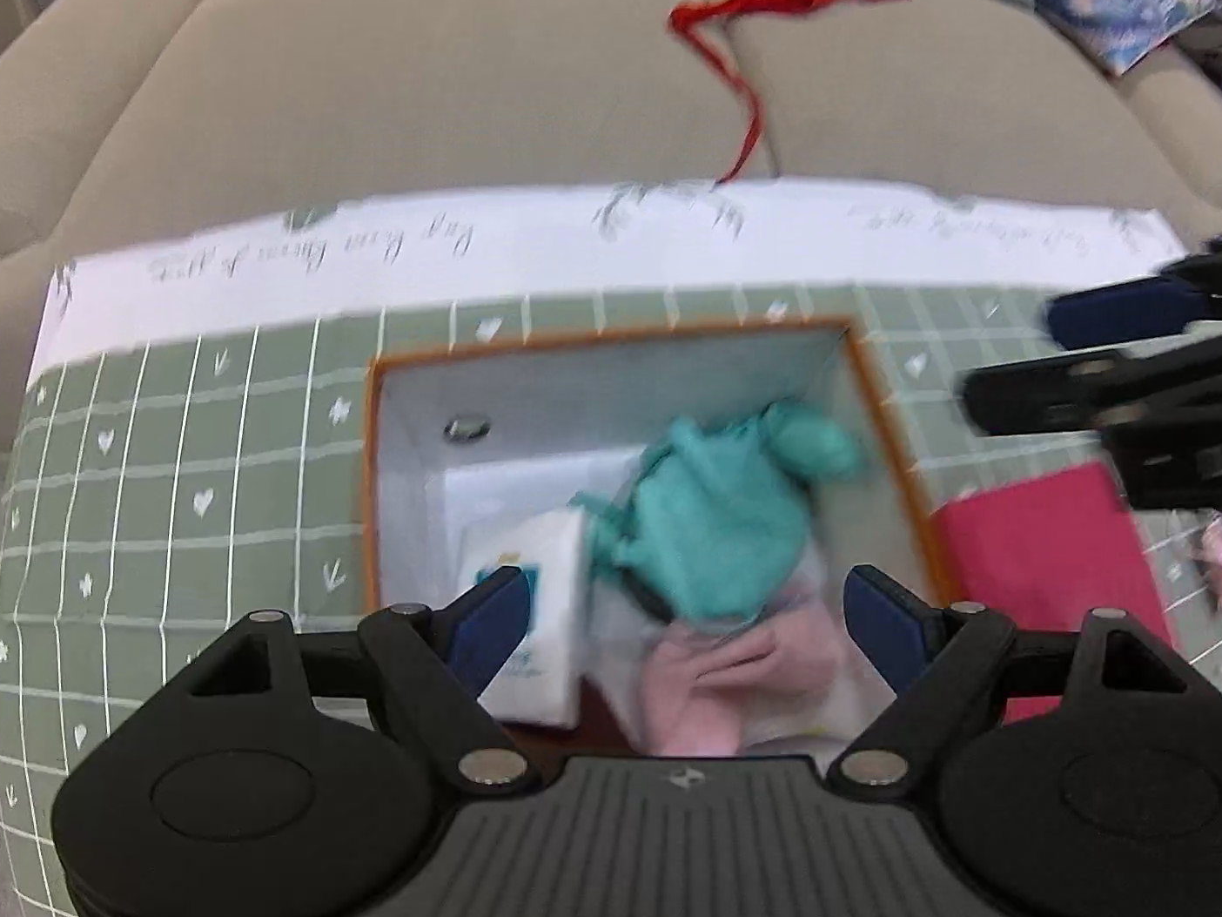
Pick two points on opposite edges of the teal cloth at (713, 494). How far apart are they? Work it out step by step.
Real span ≈ 9.1 cm
Opposite edges: (647, 450), (800, 553)
Span in pixels = √((800 - 647)² + (553 - 450)²) = 184 px
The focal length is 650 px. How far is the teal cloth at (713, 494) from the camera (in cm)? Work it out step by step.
Depth = focal length × real span / span in pixels = 650 × 9.1 / 184 = 32.1 cm
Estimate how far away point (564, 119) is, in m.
0.50
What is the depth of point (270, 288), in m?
0.37
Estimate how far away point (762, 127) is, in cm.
55.1
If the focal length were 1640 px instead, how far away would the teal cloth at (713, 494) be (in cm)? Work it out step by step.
Depth = focal length × real span / span in pixels = 1640 × 9.1 / 184 = 81.1 cm
